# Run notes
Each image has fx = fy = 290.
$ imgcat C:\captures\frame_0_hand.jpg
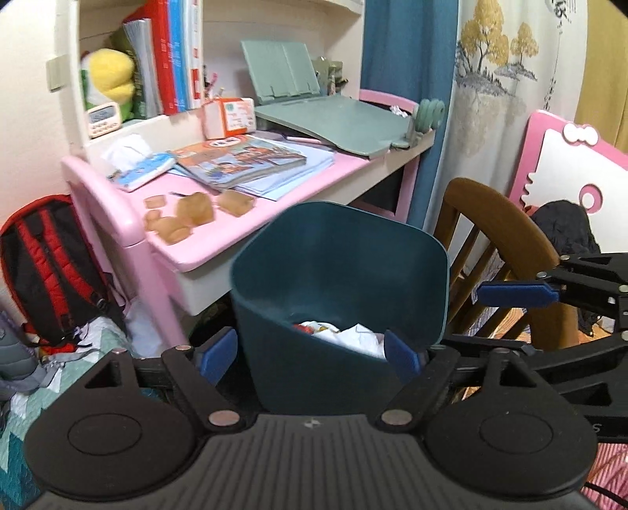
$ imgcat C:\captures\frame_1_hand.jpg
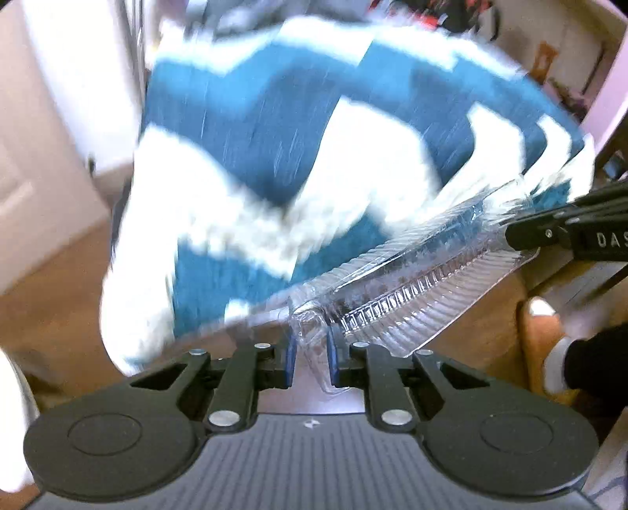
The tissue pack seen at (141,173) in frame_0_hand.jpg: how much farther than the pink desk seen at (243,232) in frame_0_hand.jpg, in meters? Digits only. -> 0.093
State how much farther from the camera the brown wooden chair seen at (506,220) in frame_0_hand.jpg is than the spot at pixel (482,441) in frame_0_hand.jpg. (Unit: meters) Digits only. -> 0.342
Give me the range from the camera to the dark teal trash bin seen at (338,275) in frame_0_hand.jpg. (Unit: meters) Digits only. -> 0.476
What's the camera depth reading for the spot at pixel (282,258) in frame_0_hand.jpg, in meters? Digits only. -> 0.412
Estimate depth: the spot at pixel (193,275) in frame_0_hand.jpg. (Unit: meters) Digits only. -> 0.330
